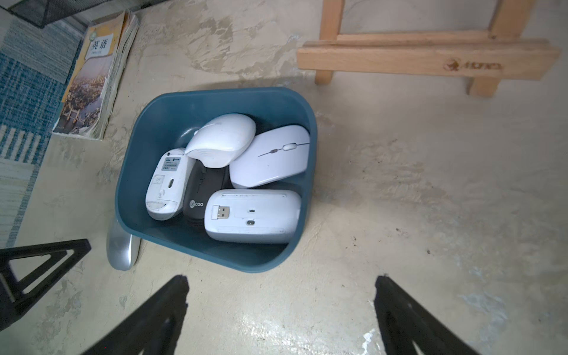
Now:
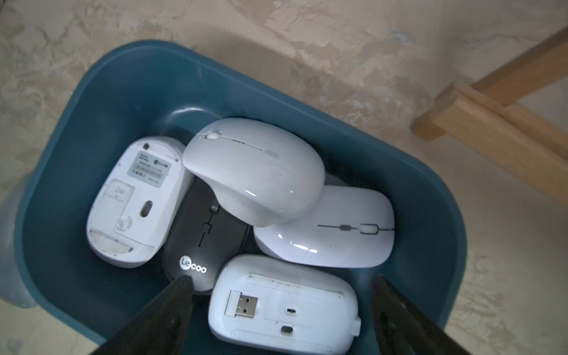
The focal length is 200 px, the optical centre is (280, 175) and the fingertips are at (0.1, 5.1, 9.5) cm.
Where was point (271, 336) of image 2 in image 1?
[240, 227]
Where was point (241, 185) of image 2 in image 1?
[204, 145]
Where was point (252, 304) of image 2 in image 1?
[226, 211]
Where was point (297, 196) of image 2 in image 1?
[235, 139]
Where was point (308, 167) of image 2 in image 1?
[239, 123]
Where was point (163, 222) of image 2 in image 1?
[179, 187]
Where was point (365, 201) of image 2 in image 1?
[285, 133]
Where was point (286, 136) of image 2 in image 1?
[228, 114]
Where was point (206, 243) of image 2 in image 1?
[201, 189]
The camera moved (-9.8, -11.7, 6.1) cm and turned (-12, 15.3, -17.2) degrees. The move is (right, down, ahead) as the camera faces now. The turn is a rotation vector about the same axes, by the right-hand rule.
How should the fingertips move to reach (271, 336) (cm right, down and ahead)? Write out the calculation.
In image 1: (240, 227)
Lens distortion: small
With the camera's turn undone = (240, 227) rotated by (12, -15.3, 17.2) degrees = (174, 164)
Shift in y = 164 - 336 = -172 px
Pixels from centre = 164 - 175 = -11 px
Depth = (focal length × move down - pixels from centre × move ahead) / shift = (200 × (-11.7) - (-11) × 6.1) / (-172) = (-2340 - (-67.1)) / (-172) = -2272.9 / (-172) = 13.2 cm
Right of the camera ≈ -0.6 cm
Down from the camera ≈ 9.9 cm
Offset = (right, down, depth) - fingertips = (-0.6, 9.9, 13.2) - (0.1, 5.1, 9.5) = (-0.7, 4.8, 3.7) cm
Would the fingertips close on that exact spot? no
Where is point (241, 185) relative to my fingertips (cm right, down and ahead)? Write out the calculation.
In image 1: (204, 145)
Lens distortion: small
With the camera's turn undone = (204, 145) rotated by (12, -15.3, 17.2) degrees = (149, 56)
Shift in y = 56 - 185 = -129 px
Pixels from centre = 56 - 175 = -119 px
Depth = (focal length × move down - pixels from centre × move ahead) / shift = (200 × (-11.7) - (-119) × 6.1) / (-129) = (-2340 - (-725.9)) / (-129) = -1614.1 / (-129) = 12.5 cm
Right of the camera = (x - centre x) × depth / focal length = (241 - 280) × 12.5 / 200 = -2.4 cm
Down from the camera = (y - centre y) × depth / focal length = (185 - 175) × 12.5 / 200 = 0.6 cm
Offset = (right, down, depth) - fingertips = (-2.4, 0.6, 12.5) - (0.1, 5.1, 9.5) = (-2.5, -4.5, 3.0) cm
Would the fingertips close on that exact spot? no
